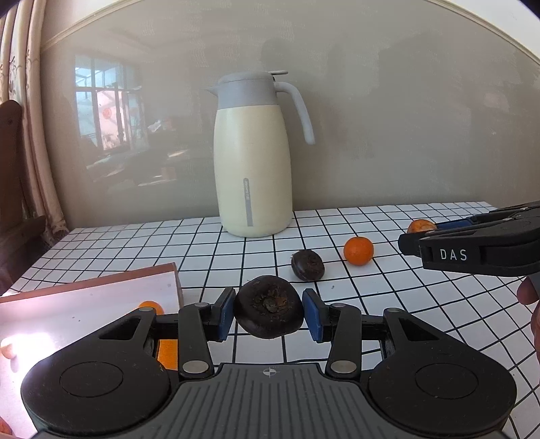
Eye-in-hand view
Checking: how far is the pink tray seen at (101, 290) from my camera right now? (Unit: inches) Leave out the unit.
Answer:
10.0
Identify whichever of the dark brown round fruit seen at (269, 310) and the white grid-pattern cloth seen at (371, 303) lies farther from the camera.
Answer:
white grid-pattern cloth
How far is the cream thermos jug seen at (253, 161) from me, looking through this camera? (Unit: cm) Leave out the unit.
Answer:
37.0
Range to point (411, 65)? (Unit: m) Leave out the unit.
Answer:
0.407
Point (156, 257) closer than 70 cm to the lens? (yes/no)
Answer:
Yes
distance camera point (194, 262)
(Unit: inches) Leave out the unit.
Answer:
14.4
